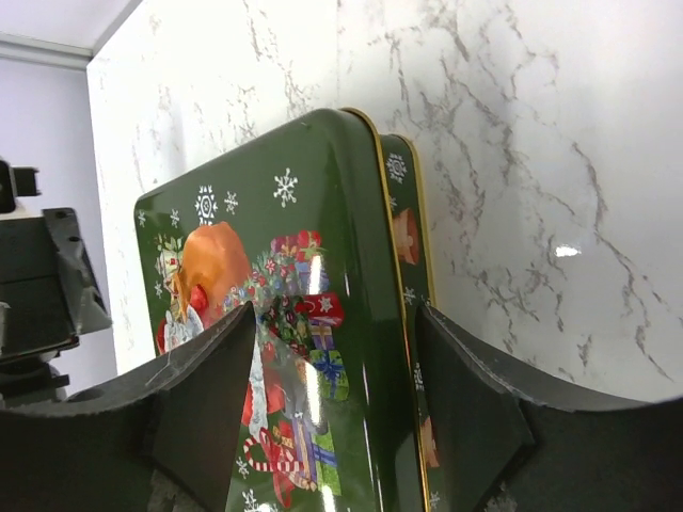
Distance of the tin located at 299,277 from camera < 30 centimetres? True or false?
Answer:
true
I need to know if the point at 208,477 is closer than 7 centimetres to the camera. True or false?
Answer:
false
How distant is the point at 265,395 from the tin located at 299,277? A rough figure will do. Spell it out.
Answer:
five centimetres
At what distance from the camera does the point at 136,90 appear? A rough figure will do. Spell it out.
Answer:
forty-four centimetres
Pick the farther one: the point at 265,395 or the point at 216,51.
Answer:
the point at 216,51
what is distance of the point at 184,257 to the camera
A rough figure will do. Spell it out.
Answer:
nineteen centimetres
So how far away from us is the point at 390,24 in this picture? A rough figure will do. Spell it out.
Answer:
seventeen centimetres
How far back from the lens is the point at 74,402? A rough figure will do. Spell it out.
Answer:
seven centimetres
